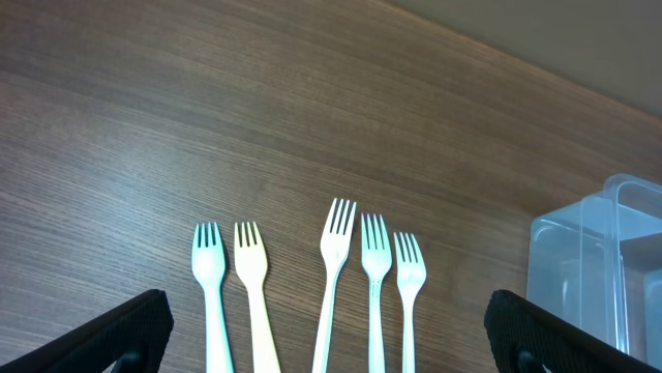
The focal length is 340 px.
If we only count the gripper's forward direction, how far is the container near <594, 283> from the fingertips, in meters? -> 0.131
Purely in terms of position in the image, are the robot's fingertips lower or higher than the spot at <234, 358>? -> Higher
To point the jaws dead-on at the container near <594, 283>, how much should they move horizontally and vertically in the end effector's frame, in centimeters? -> 20.7 right, 11.0 down
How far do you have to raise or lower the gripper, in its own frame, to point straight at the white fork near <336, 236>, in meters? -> 0.103 down
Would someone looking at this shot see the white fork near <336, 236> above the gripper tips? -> Yes
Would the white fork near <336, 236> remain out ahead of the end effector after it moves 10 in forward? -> No
